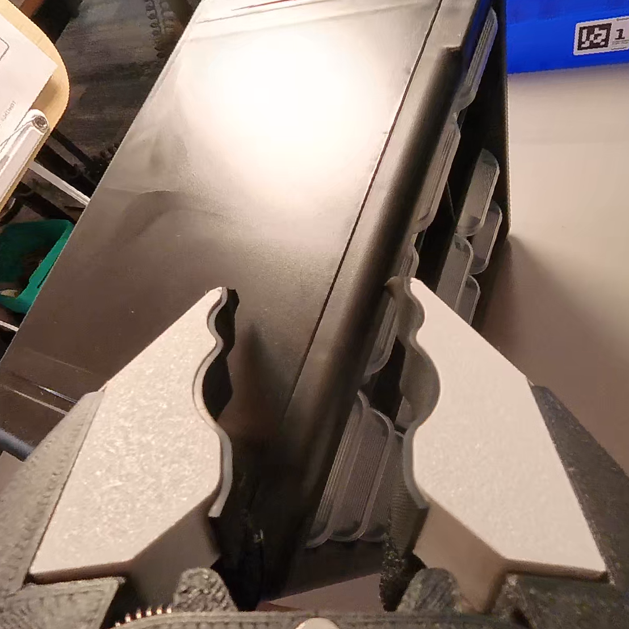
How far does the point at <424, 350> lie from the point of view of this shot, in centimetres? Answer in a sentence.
From where the picture was taken, the point at <424, 350> is about 10.2cm away.

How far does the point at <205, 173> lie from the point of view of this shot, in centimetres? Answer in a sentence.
From where the picture was taken, the point at <205, 173> is about 20.2cm away.

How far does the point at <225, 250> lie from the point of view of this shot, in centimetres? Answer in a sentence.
From where the picture was taken, the point at <225, 250> is about 17.8cm away.

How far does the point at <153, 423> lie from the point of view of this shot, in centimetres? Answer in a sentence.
From where the picture was taken, the point at <153, 423> is about 8.4cm away.

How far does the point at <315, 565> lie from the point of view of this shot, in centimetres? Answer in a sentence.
From where the picture was taken, the point at <315, 565> is about 15.3cm away.

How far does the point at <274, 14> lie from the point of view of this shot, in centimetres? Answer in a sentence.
From where the picture was taken, the point at <274, 14> is about 23.5cm away.

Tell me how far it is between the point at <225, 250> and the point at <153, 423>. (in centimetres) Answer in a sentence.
distance from the point at <225, 250> to the point at <153, 423> is roughly 10.4cm

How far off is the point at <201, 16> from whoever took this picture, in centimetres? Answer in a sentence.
By my estimate, the point at <201, 16> is 26.2cm from the camera.

